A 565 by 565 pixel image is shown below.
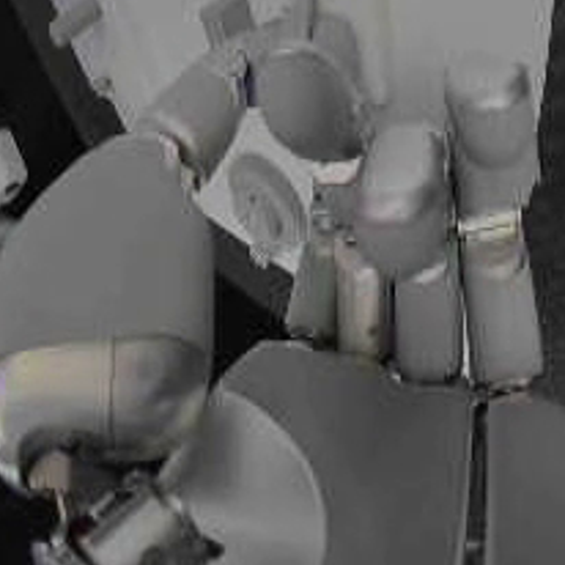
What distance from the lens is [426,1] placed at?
3.63 inches

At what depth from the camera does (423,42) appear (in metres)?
0.10

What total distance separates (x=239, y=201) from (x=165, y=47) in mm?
92

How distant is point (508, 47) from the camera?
8.8 cm

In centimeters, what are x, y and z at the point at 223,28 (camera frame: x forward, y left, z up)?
(12.1, 2.3, 7.5)

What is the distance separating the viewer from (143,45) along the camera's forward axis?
0.690 ft

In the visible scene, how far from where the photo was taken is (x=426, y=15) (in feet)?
0.31

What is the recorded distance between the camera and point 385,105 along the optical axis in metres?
0.13

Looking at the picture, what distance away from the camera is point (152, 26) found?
0.19m

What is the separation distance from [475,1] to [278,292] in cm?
30.1

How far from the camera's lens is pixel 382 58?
11.0 cm

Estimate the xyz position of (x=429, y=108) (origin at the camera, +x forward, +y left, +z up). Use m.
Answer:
(0.118, -0.053, 0.047)

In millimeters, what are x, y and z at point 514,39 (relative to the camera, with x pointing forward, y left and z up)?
(84, -70, 52)

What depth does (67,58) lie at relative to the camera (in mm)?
390
